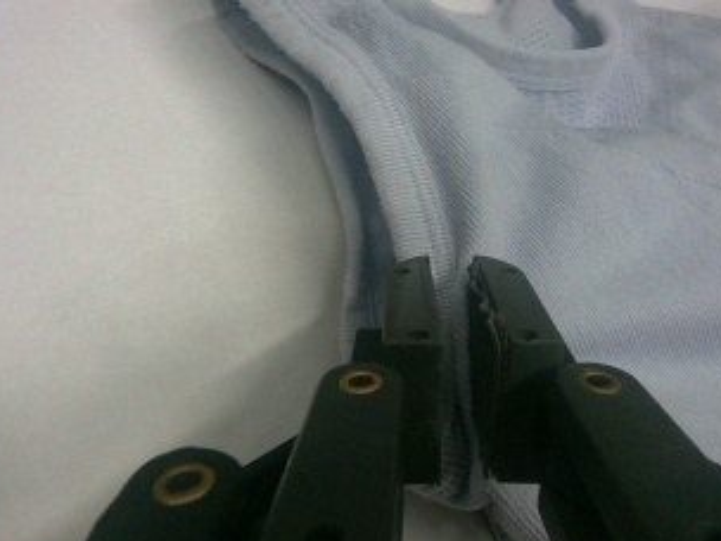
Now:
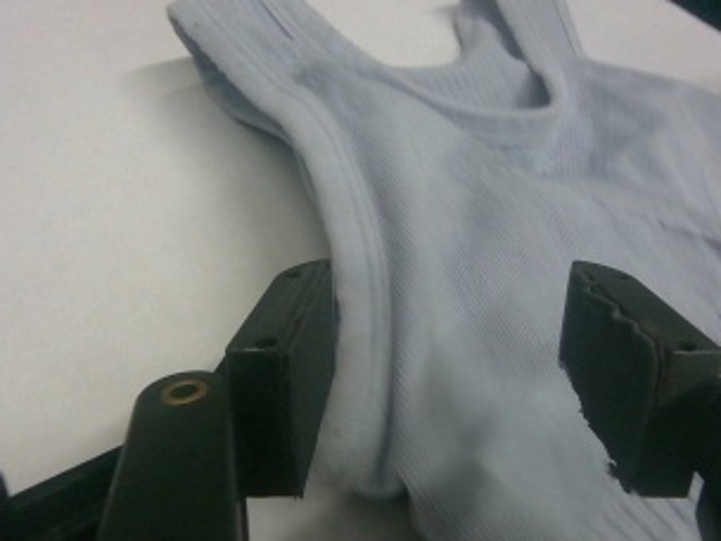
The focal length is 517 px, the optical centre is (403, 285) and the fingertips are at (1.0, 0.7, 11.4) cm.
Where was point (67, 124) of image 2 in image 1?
[80, 60]
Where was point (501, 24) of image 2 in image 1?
out of view
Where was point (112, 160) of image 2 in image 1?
[130, 101]
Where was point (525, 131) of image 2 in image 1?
[575, 74]
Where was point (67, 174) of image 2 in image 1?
[86, 115]
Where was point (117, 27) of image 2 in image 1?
out of view
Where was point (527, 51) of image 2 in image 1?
out of view
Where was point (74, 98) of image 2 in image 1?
[85, 31]
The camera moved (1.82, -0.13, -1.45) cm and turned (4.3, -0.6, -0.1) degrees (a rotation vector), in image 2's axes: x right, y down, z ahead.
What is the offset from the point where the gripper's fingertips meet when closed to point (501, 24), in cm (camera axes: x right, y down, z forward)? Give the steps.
In image 1: out of view, so can't triangulate
Depth by eye ≈ 28.2 cm
Right of the camera ≈ 5.4 cm
Down from the camera ≈ -14.4 cm
Offset = (right, down, depth) - fingertips = (5.4, -14.4, 28.2) - (1.0, 0.7, 11.4) = (4.4, -15.1, 16.8) cm
Between the fingers? no
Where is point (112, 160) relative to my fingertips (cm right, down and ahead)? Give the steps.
In image 1: (130, 101)
Lens distortion: small
With the camera's turn undone = (130, 101) rotated by (-4.3, 0.6, 0.1) degrees = (143, 144)
Disparity in x = 143 - 112 = 31 px
Pixels from centre = 143 - 403 = -260 px
Depth = (focal length × move right - pixels from centre × move ahead) / disparity = (517 × 1.82 - (-260) × (-1.45)) / 31 = (940.94 - 377) / 31 = 563.94 / 31 = 18.2 cm
Right of the camera = (x - centre x) × depth / focal length = (112 - 403) × 18.2 / 517 = -10.2 cm
Down from the camera = (y - centre y) × depth / focal length = (160 - 285) × 18.2 / 517 = -4.4 cm
Offset = (right, down, depth) - fingertips = (-10.2, -4.4, 18.2) - (1.0, 0.7, 11.4) = (-11.2, -5.1, 6.8) cm
Between the fingers? no
